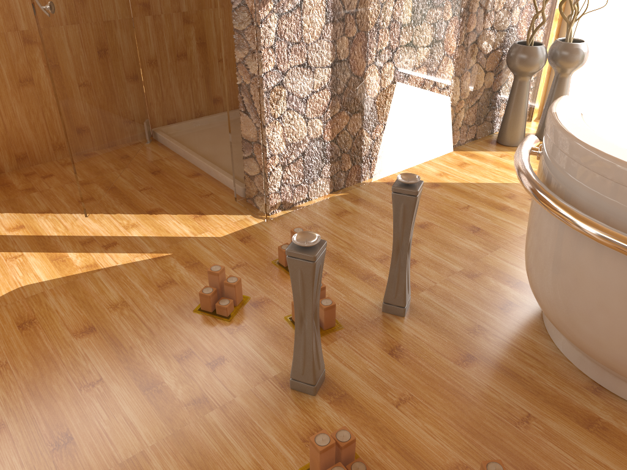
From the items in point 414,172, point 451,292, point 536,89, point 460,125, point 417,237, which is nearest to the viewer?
point 451,292

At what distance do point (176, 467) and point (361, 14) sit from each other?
1773 mm

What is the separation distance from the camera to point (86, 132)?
7.47 feet

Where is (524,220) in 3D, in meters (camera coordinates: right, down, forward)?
(0.90, -0.06, 2.32)

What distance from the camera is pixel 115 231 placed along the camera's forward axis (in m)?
2.25

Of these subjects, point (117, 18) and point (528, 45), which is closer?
point (117, 18)

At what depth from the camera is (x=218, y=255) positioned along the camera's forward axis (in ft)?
6.86

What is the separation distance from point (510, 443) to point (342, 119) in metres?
1.47

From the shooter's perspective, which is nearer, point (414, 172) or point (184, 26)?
point (414, 172)

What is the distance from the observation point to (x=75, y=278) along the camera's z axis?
1.96m

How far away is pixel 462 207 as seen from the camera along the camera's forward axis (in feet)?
7.93

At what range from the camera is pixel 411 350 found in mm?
1636

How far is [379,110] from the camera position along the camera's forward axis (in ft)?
8.13

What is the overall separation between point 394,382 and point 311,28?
4.37 ft

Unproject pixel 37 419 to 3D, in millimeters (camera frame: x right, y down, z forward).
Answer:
(-722, 483, 1421)

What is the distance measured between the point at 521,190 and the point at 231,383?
171 centimetres

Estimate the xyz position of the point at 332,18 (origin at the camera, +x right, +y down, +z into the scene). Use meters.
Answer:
(0.07, -0.84, 2.10)

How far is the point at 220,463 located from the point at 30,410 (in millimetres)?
552

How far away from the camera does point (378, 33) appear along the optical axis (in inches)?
89.8

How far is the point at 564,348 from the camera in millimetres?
1613

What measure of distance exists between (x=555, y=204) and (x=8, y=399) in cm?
149

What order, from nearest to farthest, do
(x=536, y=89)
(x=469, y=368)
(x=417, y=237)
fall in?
1. (x=469, y=368)
2. (x=417, y=237)
3. (x=536, y=89)

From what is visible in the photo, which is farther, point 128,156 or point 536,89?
point 536,89
